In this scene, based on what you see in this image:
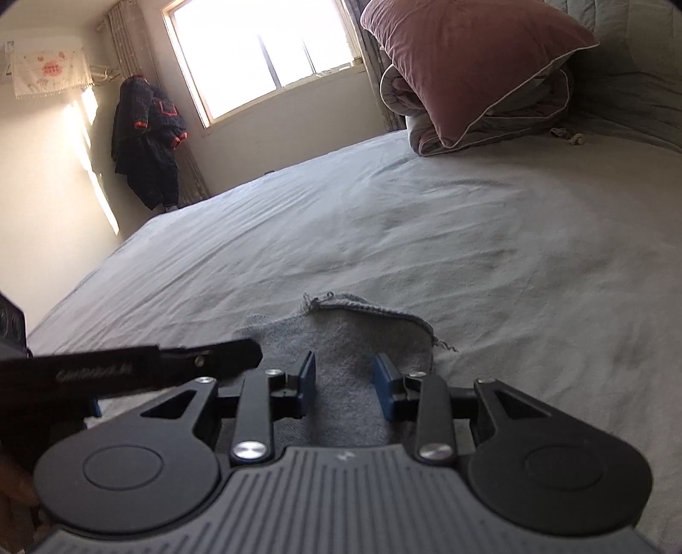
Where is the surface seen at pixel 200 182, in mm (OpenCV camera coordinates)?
(-1213, -852, 2396)

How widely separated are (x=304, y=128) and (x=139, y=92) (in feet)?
4.588

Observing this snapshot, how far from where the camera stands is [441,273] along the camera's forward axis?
288 mm

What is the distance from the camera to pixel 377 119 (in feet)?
6.789

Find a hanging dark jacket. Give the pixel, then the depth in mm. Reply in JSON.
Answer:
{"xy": [147, 140], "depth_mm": 1835}

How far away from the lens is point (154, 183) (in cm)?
197.1

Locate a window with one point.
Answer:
[264, 51]

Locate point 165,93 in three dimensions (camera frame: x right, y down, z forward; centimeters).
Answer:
(-149.7, -158.3, 199.6)

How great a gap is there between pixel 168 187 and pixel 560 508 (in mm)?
2557

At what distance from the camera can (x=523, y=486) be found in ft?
0.136

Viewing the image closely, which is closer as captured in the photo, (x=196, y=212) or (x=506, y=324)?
(x=506, y=324)

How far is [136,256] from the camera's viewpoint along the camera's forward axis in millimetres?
949

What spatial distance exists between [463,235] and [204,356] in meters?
0.289

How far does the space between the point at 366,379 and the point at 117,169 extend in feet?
8.474

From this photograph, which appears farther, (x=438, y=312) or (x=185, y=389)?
(x=438, y=312)

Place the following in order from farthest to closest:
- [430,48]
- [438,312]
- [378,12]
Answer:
[378,12] → [430,48] → [438,312]

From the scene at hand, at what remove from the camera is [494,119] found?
0.618m

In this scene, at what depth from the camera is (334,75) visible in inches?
76.94

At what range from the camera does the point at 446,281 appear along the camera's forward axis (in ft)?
0.913
